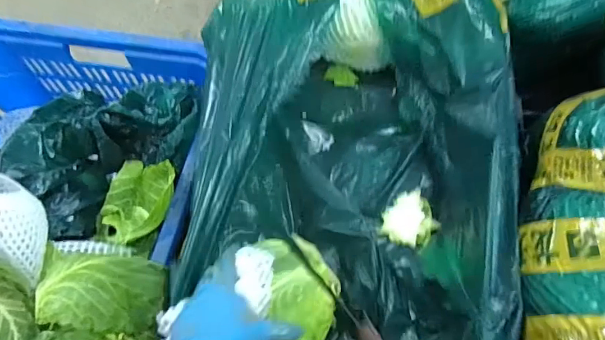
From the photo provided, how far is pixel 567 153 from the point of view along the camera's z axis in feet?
1.708

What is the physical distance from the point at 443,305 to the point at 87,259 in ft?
1.475

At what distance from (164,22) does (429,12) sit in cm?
93.8

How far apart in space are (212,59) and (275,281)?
0.340m

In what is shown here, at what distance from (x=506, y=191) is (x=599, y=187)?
100mm

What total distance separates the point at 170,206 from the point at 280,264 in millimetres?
228

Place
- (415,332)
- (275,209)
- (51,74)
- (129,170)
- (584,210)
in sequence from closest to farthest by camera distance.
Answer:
1. (584,210)
2. (415,332)
3. (275,209)
4. (129,170)
5. (51,74)

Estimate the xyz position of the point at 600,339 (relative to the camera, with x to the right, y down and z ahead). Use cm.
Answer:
(29.4, 16.7, 42.3)

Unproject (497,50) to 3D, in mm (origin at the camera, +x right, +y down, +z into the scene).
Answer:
(256, -157, 563)

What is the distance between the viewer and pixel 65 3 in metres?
1.360

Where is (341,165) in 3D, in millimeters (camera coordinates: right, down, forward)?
(56, -7, 624)

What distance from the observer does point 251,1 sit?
626 millimetres

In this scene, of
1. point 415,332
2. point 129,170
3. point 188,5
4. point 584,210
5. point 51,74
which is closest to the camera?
point 584,210

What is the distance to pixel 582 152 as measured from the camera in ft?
1.664

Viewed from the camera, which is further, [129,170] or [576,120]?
[129,170]

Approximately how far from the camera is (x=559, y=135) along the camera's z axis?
535mm

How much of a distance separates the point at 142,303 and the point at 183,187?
0.566ft

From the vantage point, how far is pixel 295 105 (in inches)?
26.44

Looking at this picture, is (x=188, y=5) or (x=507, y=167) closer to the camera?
(x=507, y=167)

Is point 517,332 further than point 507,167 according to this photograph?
No

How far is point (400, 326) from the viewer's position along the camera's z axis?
537 mm

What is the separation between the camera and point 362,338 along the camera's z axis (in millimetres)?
501

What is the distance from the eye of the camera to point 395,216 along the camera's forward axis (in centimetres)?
59.9
